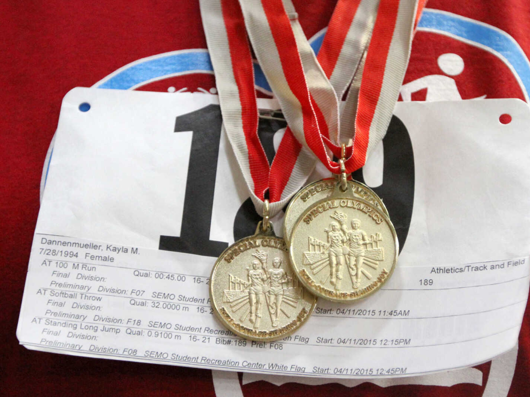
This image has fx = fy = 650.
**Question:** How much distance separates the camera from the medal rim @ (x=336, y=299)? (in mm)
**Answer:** 296 mm

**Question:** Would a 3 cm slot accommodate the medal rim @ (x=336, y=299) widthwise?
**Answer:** No

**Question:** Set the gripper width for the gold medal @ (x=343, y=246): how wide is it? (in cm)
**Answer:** 5.0 cm

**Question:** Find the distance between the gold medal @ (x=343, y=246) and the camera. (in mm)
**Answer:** 302 mm

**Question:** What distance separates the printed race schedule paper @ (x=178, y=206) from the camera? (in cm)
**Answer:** 31.1 cm

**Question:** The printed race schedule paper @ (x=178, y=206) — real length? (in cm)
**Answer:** 23.2 cm

